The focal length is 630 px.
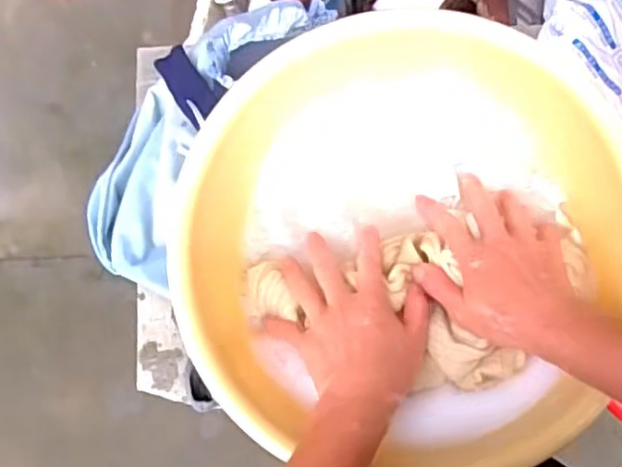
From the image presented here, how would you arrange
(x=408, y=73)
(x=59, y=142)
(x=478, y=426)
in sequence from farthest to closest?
(x=59, y=142) > (x=408, y=73) > (x=478, y=426)

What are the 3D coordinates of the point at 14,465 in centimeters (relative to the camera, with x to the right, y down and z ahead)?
(-65.9, 52.0, 146.4)

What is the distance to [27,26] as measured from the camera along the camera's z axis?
68.04 inches

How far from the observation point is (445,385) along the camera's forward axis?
20.23 inches

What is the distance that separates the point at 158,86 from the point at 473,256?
751 mm

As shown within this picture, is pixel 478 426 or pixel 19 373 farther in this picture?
pixel 19 373

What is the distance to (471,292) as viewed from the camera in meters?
0.496

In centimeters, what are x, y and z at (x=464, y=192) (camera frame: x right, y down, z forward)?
(14.4, -3.8, 57.8)

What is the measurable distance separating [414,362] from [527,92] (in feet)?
0.858

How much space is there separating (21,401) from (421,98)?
50.17 inches

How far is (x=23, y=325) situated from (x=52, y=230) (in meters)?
0.231

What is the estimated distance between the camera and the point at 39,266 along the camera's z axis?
1.548 metres

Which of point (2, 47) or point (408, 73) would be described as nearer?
point (408, 73)

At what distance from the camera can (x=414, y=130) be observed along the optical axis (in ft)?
1.969

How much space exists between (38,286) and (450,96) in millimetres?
1241

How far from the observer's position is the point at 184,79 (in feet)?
3.393

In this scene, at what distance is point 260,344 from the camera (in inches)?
22.24

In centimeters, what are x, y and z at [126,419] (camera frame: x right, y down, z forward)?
(-41.7, 42.4, 146.8)

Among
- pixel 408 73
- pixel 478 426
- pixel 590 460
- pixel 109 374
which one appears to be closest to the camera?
pixel 478 426

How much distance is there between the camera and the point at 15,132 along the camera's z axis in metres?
1.667

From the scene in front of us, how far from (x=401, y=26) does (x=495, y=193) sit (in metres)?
0.175

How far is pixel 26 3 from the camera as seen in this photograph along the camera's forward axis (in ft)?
5.762

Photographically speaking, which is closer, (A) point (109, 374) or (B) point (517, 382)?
(B) point (517, 382)
